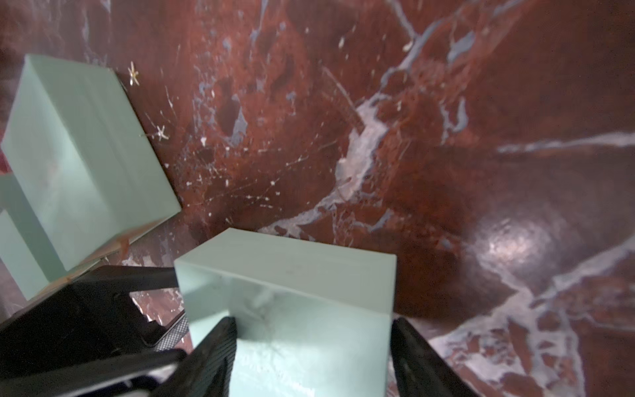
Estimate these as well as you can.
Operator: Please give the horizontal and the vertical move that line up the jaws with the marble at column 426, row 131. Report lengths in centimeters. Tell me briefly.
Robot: About 4.1 cm right and 7.2 cm up.
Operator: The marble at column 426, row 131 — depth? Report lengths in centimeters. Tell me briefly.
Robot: 8.0 cm or so.
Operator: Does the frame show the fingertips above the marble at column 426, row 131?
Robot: No.
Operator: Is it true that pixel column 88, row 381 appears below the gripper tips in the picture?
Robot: Yes.
